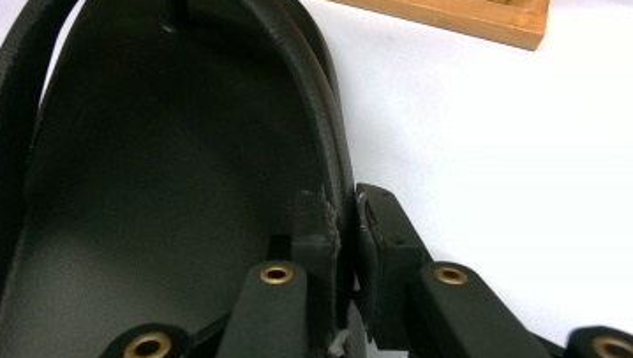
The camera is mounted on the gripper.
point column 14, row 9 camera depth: 9 inches
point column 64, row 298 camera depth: 5 inches
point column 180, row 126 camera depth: 6 inches
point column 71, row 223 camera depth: 5 inches
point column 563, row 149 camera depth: 7 inches
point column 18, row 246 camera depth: 5 inches
